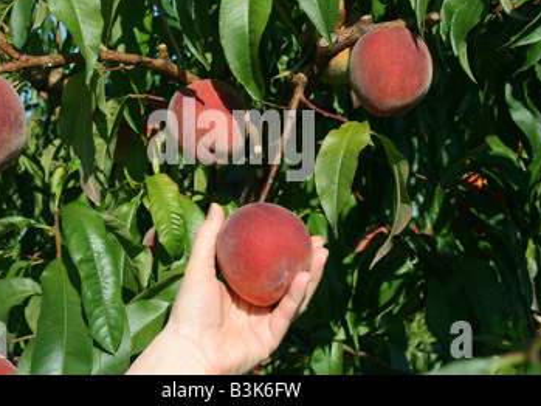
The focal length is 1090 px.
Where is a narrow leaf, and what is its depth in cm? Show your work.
Location: (96, 271)
Endpoints: (78, 202), (115, 350)
Size in pixels = √((115 − 78)² + (350 − 202)²) = 153 px
Real size ≈ 10.3 cm
Depth = focal length × real size ÷ size in pixels = 1090 × 10.3 ÷ 153 = 73.4 cm
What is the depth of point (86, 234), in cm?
75.0
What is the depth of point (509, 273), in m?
0.860
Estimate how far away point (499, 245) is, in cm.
87.8
